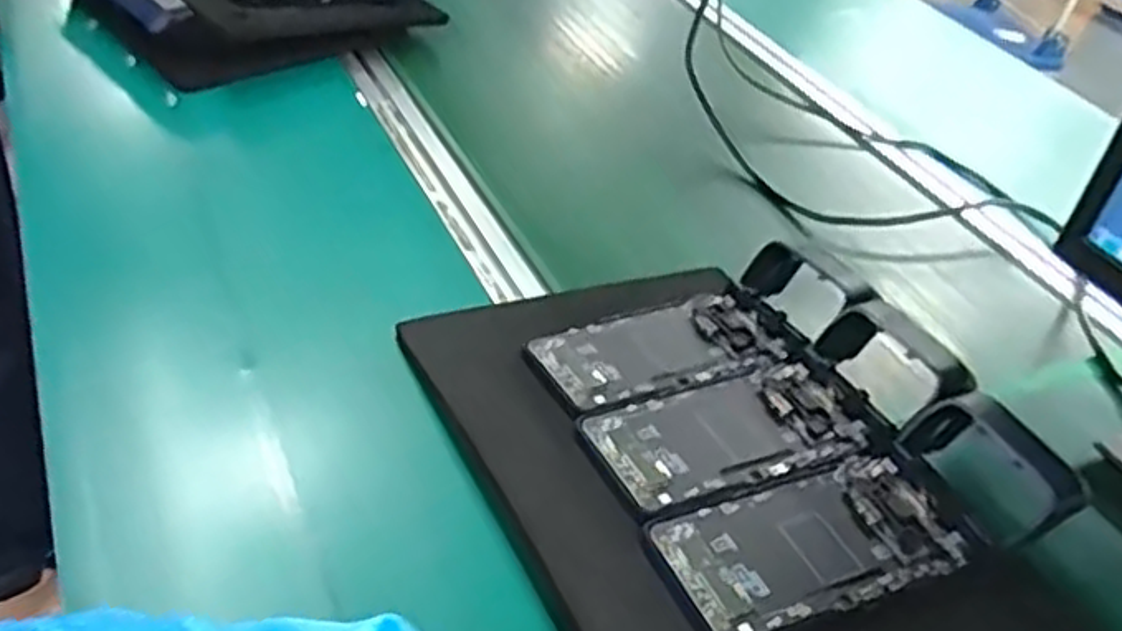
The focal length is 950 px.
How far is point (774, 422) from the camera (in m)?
0.53
